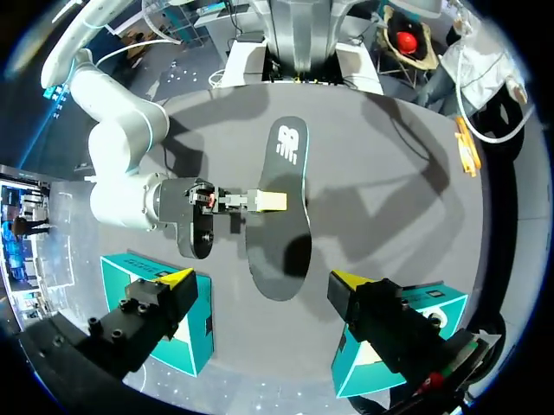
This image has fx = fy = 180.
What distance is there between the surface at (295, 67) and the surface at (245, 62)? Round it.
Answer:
29 centimetres
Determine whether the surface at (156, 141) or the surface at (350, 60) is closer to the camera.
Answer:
The surface at (156, 141)
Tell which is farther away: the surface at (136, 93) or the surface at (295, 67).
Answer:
The surface at (136, 93)
